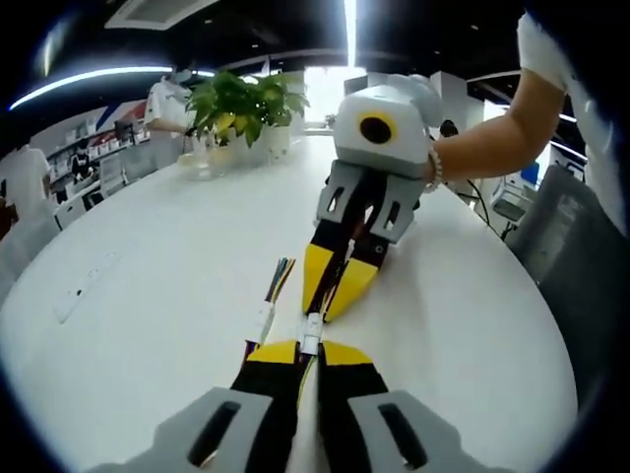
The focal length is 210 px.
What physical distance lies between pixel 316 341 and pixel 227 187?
15.27 inches

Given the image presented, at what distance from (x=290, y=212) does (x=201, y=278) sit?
159 millimetres

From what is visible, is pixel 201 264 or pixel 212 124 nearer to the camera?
pixel 201 264

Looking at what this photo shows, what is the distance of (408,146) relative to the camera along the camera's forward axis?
126mm

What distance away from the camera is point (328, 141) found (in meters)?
1.143

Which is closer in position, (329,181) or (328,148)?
(329,181)

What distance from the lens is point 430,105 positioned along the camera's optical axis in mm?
115

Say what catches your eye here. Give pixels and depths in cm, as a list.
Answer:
- small white JST connector (311,334): 12.9 cm
- potted green plant (242,103): 43.9 cm
- white table (147,297): 15.0 cm

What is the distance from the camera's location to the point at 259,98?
450 mm

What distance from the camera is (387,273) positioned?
185 mm

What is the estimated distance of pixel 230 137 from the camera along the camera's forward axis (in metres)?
0.484

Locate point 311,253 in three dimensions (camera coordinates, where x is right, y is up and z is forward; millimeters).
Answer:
(-1, -7, 152)

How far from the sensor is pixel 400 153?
13.3cm

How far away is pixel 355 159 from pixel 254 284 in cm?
13.7

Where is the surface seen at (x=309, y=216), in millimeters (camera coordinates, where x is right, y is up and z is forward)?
(-5, 39, 283)

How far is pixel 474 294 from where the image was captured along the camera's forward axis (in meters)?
0.152

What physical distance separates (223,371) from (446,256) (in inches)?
9.47

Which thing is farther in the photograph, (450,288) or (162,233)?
(162,233)
